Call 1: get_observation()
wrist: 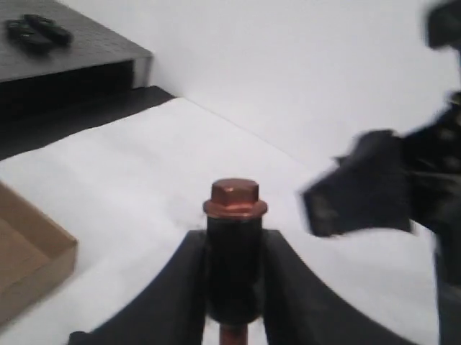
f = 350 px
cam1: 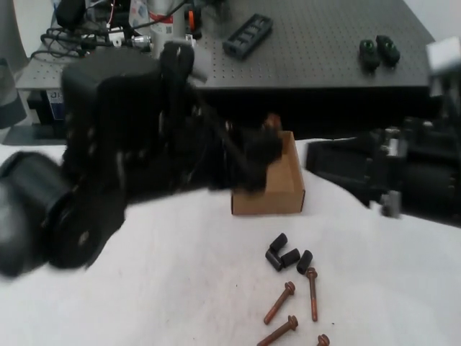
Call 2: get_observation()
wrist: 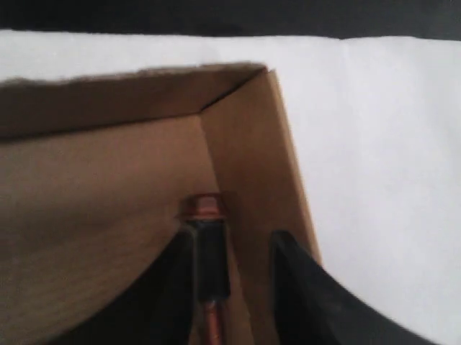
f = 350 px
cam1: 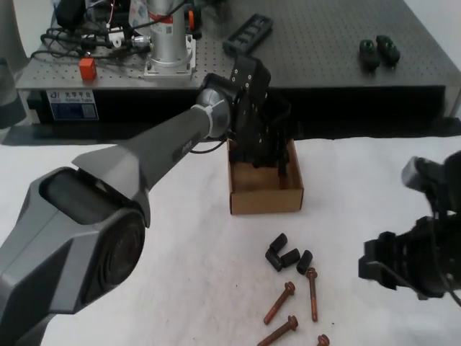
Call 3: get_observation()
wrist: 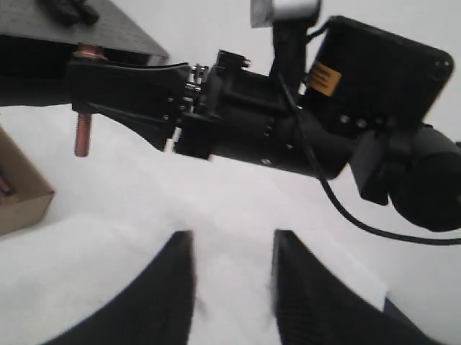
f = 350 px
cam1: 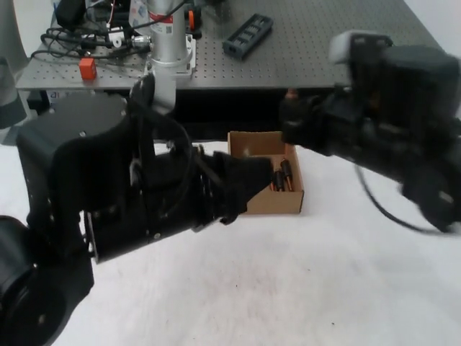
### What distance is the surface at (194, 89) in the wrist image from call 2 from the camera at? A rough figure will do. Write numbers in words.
Fourteen centimetres

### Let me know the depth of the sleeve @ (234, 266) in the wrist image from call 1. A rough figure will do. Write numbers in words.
Ten centimetres

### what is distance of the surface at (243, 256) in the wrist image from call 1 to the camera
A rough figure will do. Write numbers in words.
Ten centimetres

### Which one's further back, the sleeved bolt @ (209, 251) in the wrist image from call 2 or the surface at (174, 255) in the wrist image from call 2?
The sleeved bolt @ (209, 251) in the wrist image from call 2

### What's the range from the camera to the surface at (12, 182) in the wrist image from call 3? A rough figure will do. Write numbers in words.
Thirty-eight centimetres

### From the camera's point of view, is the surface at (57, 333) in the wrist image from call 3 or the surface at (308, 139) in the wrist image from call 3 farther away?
The surface at (57, 333) in the wrist image from call 3

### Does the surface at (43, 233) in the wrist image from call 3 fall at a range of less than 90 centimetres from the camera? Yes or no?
Yes

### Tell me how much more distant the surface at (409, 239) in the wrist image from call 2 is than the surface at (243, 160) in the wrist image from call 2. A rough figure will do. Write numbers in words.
Nine centimetres

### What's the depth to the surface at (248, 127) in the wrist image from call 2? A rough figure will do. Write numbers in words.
Fifteen centimetres

